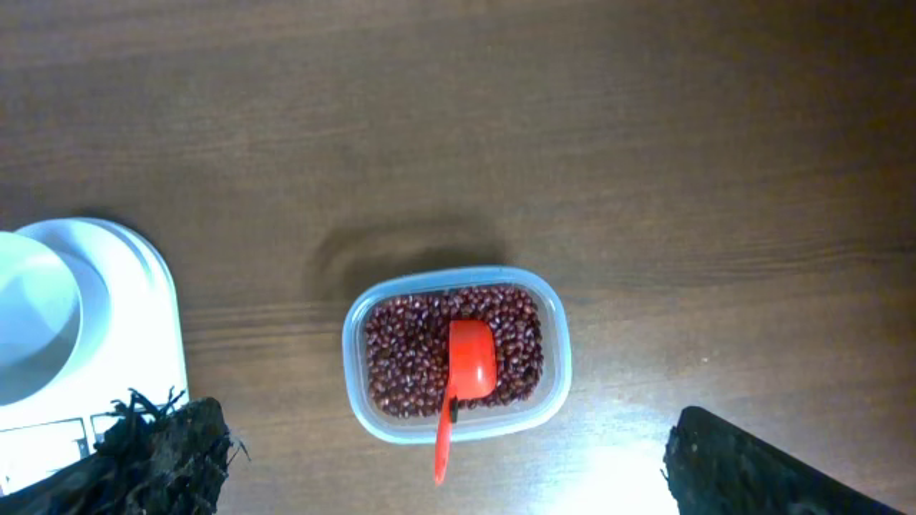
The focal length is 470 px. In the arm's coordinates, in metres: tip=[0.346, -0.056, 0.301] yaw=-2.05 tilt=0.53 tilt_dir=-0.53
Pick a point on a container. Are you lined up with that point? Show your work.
Container: at (497, 421)
Going straight down, the gripper lands at: (445, 337)
Gap right in the image ≈ 0.037 m
Gap up in the image ≈ -0.058 m
Image right, in the arm's axes = (cos(yaw), sin(yaw)) = (cos(-2.05), sin(-2.05)) = (-0.461, -0.887)
Image up, in the arm's axes = (-sin(yaw), cos(yaw)) = (0.887, -0.461)
Move = gap right × image right + gap up × image up = 0.037 × (-0.461, -0.887) + (-0.058) × (0.887, -0.461) = (-0.069, -0.006) m
Goal = tip + move = (0.346, -0.056) + (-0.069, -0.006) = (0.277, -0.062) m
Length of the move = √((-0.069)² + (-0.006)²) = 0.069 m
Lined up (within 0.02 m)? 0.069 ≥ 0.02, so no
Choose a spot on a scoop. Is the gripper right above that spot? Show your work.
Scoop: at (473, 348)
Going straight down, the gripper lands at: (445, 337)
Gap right in the image ≈ 0.020 m
Gap up in the image ≈ -0.006 m
Image right, in the arm's axes = (cos(yaw), sin(yaw)) = (cos(-2.05), sin(-2.05)) = (-0.461, -0.887)
Image up, in the arm's axes = (-sin(yaw), cos(yaw)) = (0.887, -0.461)
Move = gap right × image right + gap up × image up = 0.020 × (-0.461, -0.887) + (-0.006) × (0.887, -0.461) = (-0.015, -0.015) m
Goal = tip + move = (0.346, -0.056) + (-0.015, -0.015) = (0.331, -0.071) m
Length of the move = √((-0.015)² + (-0.015)²) = 0.021 m
Lined up (within 0.02 m)? 0.021 ≥ 0.02, so no
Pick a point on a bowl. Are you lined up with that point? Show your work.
Bowl: at (39, 291)
Going straight down, the gripper lands at: (445, 337)
Gap right in the image ≈ -0.318 m
Gap up in the image ≈ 0.033 m
Image right, in the arm's axes = (cos(yaw), sin(yaw)) = (cos(-2.05), sin(-2.05)) = (-0.461, -0.887)
Image up, in the arm's axes = (-sin(yaw), cos(yaw)) = (0.887, -0.461)
Move = gap right × image right + gap up × image up = -0.318 × (-0.461, -0.887) + 0.033 × (0.887, -0.461) = (0.176, 0.267) m
Goal = tip + move = (0.346, -0.056) + (0.176, 0.267) = (0.522, 0.211) m
Length of the move = √(0.176² + 0.267²) = 0.320 m
Lined up (within 0.02 m)? 0.320 ≥ 0.02, so no
